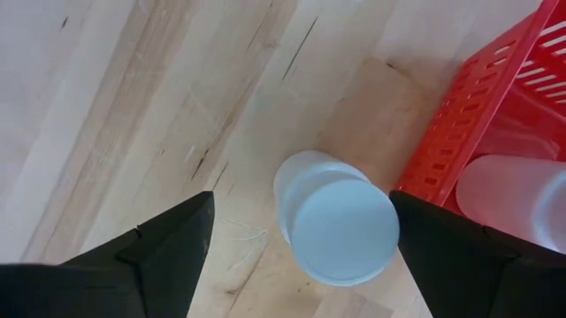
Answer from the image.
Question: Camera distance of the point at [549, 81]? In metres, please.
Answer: About 0.145 m.

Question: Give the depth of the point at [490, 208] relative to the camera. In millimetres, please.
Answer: It's about 138 mm away.

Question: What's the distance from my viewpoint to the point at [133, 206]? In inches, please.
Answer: About 6.1 in.

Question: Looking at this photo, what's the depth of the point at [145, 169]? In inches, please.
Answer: Depth: 6.1 in.

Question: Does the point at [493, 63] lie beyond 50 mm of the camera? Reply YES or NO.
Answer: YES

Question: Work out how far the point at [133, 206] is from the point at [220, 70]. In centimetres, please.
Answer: About 8.7 cm apart.

